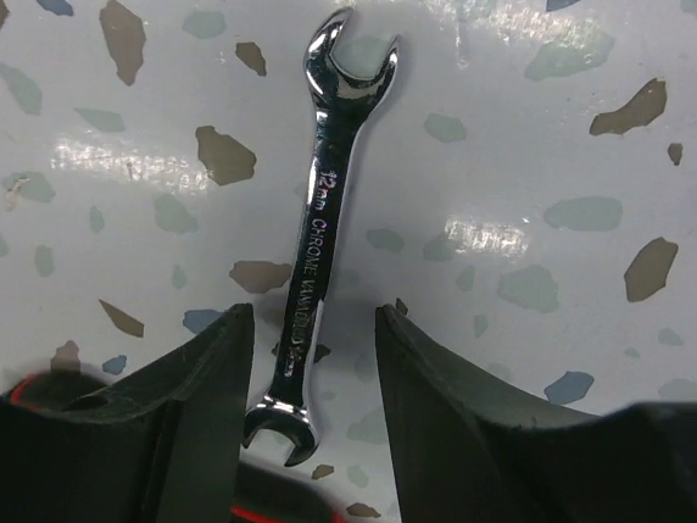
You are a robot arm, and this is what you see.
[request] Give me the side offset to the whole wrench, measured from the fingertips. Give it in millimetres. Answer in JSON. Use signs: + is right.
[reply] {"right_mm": 9}
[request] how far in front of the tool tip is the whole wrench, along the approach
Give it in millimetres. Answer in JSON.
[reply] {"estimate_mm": 32}
